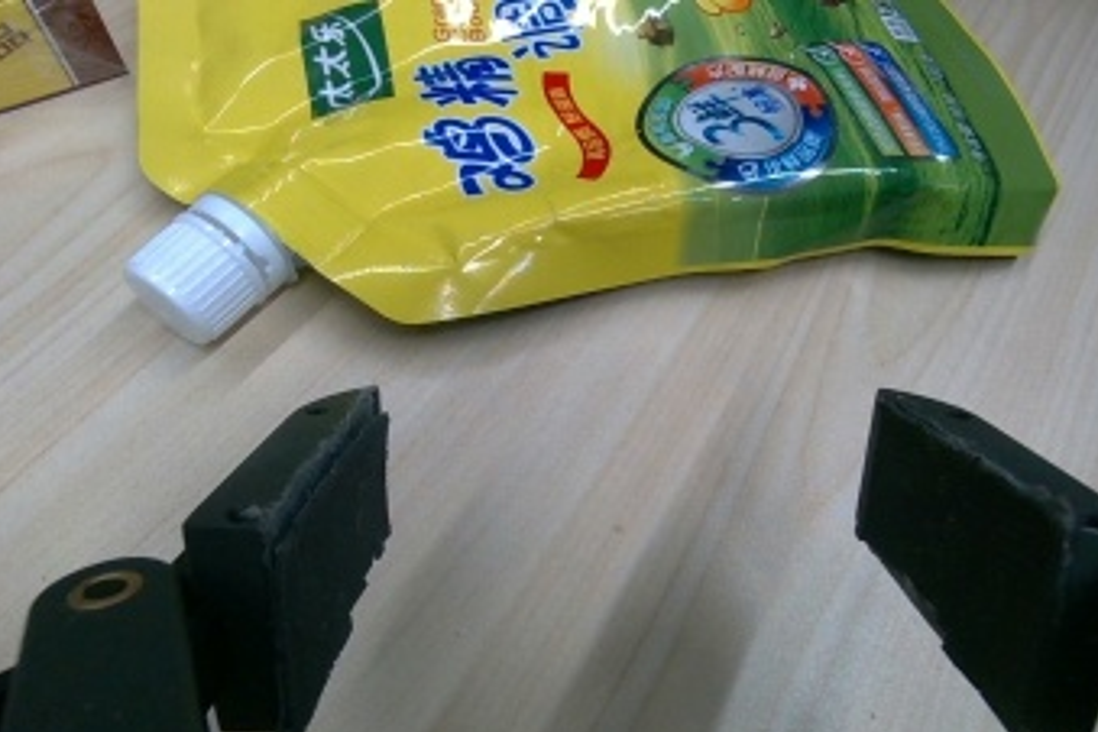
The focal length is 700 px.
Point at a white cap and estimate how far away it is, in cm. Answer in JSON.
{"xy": [208, 270], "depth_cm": 12.8}
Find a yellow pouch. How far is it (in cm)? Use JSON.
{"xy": [591, 147], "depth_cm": 14.3}
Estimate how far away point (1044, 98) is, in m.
0.202
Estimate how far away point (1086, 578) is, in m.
0.062
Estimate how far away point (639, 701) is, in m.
0.113
